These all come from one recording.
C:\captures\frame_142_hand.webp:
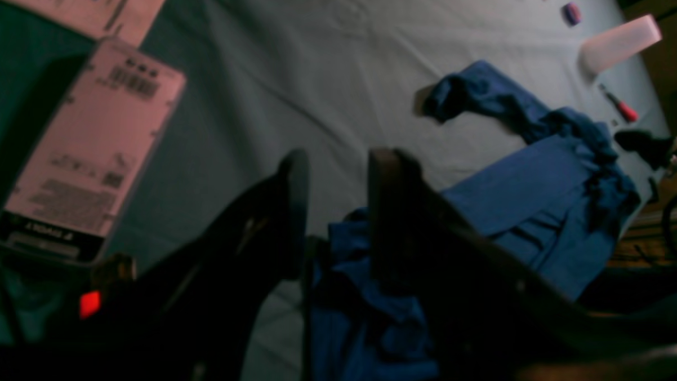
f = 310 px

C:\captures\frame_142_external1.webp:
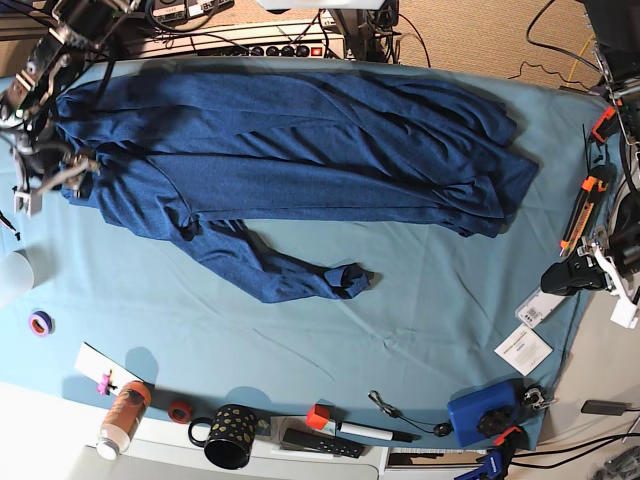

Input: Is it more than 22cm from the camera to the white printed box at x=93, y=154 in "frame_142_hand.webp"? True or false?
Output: false
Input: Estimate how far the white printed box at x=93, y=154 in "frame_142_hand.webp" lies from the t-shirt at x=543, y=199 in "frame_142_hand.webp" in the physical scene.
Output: approximately 49.1cm
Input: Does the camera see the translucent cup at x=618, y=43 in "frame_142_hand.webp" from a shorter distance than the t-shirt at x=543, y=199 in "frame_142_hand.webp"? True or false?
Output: false
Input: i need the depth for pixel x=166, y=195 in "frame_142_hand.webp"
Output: approximately 19.6cm
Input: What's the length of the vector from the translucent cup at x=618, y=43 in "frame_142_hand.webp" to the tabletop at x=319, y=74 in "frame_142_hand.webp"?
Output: approximately 70.6cm
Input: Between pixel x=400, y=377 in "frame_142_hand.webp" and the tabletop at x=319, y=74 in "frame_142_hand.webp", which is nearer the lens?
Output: pixel x=400, y=377 in "frame_142_hand.webp"
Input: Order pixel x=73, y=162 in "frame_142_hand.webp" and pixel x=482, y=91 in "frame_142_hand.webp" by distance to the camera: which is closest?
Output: pixel x=73, y=162 in "frame_142_hand.webp"
